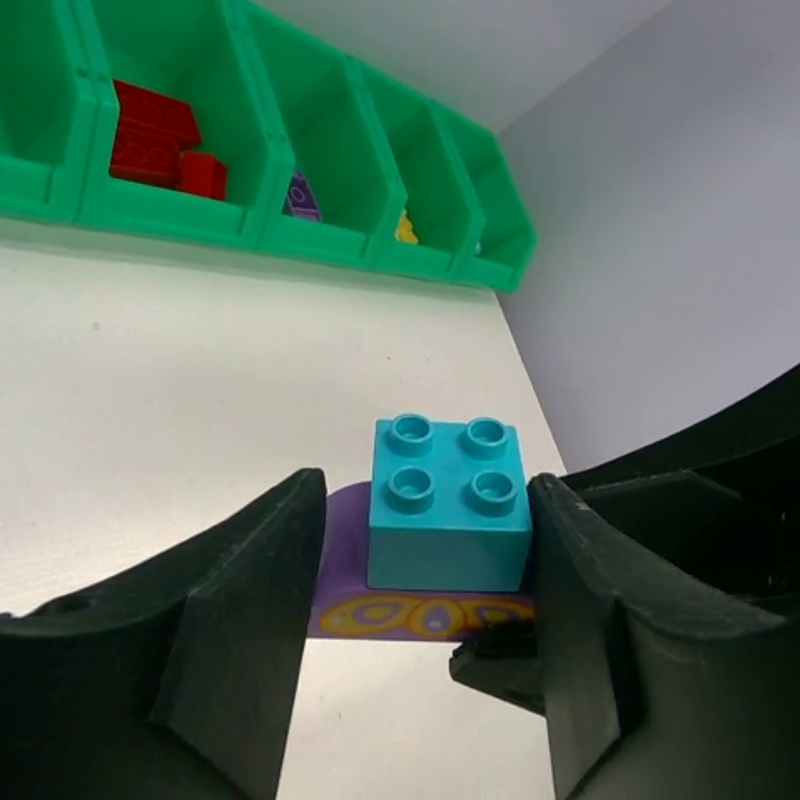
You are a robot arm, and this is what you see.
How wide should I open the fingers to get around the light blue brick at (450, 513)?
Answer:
3.0 cm
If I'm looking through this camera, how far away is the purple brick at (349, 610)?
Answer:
13.4 cm
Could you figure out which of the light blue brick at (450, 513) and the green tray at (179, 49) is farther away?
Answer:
the green tray
